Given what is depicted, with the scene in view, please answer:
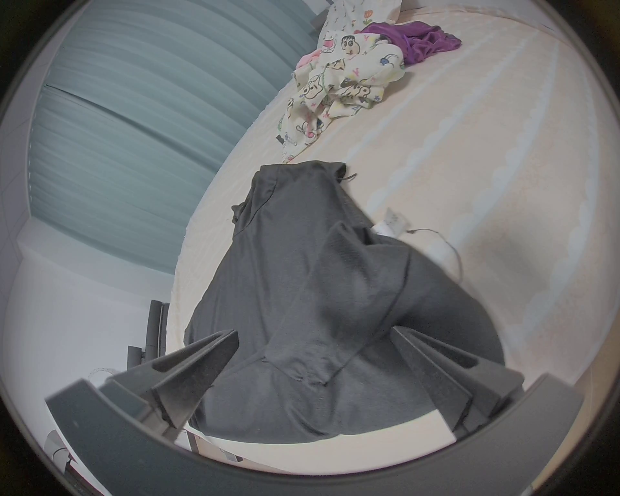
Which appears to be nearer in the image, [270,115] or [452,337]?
[452,337]

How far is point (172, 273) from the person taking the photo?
2.047 meters

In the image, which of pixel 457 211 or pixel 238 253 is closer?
pixel 457 211

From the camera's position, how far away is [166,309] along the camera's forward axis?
5.556 ft

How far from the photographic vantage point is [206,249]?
0.509 m

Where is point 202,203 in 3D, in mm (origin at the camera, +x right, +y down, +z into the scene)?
(-732, -309, 1011)

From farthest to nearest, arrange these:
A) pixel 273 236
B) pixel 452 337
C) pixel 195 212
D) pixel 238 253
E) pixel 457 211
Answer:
pixel 195 212 → pixel 238 253 → pixel 273 236 → pixel 457 211 → pixel 452 337

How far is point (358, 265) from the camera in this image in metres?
0.127

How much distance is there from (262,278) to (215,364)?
0.160 metres

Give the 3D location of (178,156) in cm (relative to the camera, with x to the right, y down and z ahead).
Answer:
(-114.1, -80.3, 111.1)

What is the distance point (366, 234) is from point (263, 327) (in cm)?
16.0

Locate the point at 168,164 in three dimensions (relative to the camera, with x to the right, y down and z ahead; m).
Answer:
(-1.265, -0.745, 1.118)

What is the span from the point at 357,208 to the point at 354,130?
5.43 inches

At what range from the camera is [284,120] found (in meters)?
0.266

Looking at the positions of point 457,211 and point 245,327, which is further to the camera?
point 245,327

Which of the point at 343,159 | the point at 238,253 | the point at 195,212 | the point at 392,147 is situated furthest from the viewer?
the point at 195,212

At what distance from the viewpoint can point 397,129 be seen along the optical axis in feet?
0.516

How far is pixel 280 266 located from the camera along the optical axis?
20.6cm

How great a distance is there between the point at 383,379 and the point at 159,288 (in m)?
2.745

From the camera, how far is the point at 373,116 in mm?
190

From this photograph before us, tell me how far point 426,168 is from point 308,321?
0.575ft

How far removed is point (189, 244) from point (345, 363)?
102.9cm

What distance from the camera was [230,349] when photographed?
80 millimetres
